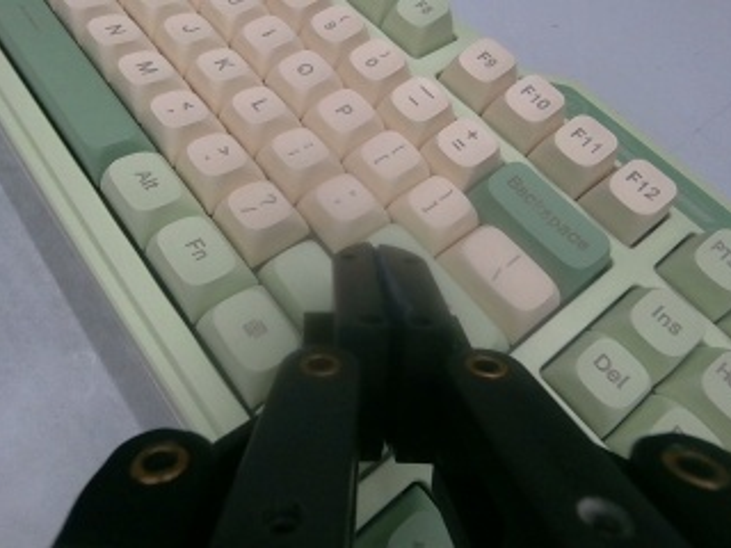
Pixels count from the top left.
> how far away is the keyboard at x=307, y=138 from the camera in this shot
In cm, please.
Around 13.0 cm.
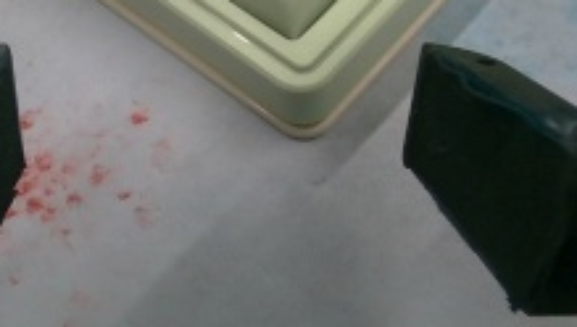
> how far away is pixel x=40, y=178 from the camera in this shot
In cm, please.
Around 13.7 cm.
